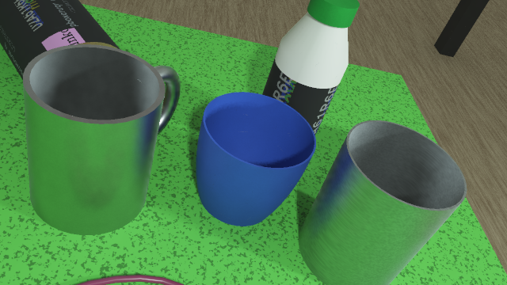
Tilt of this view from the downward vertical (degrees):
51
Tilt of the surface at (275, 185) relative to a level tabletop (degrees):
87
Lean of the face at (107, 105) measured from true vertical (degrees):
0
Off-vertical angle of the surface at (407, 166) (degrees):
1
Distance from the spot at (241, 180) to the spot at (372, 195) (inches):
3
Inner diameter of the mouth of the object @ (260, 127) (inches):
3
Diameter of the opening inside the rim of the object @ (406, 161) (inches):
3
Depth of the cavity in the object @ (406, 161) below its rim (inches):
3
